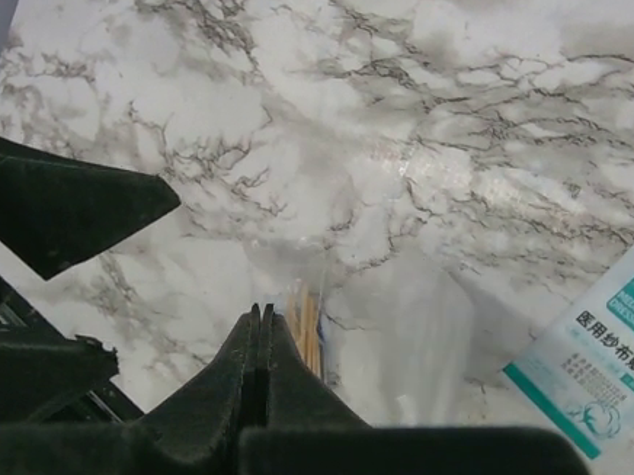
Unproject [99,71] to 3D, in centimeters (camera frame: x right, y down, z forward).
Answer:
(-20.3, -15.5, 52.5)

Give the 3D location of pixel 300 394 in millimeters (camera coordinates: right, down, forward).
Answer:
(-3, 25, 90)

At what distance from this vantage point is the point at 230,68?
0.439m

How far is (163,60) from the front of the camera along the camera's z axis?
48.1 cm

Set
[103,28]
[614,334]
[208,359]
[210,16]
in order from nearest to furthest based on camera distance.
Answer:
1. [614,334]
2. [208,359]
3. [210,16]
4. [103,28]

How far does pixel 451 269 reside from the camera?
33.2 centimetres

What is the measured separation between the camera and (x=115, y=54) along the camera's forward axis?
515mm

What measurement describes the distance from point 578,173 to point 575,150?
0.013 meters

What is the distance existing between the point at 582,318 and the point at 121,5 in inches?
18.26

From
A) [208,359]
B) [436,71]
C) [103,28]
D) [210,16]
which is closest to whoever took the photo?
[436,71]

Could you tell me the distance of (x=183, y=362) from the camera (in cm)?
43.0

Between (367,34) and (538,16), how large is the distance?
0.349 ft

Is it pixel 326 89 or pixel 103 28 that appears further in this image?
pixel 103 28

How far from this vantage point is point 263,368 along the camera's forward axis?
103 millimetres

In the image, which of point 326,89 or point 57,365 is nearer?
point 57,365

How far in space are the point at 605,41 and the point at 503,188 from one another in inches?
3.54

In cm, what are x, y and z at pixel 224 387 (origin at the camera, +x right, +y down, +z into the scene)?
(-1.5, 2.5, 9.3)

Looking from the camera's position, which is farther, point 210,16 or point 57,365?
point 210,16

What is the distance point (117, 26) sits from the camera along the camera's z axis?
51.9 cm

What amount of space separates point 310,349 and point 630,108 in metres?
0.222

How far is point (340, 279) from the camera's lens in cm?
36.8

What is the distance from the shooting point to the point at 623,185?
0.959 ft

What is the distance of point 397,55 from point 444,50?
0.099 ft
